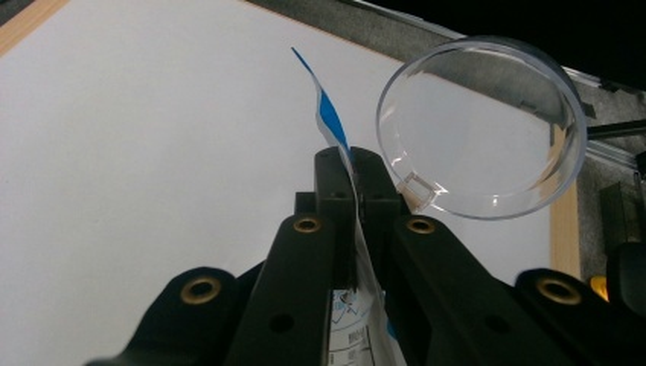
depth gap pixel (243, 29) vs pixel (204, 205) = 3.5 inches.
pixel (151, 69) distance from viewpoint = 11.9 inches.
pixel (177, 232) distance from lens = 9.6 inches.
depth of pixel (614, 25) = 41.9 inches.
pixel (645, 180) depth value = 48.8 inches.
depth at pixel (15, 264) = 8.5 inches.
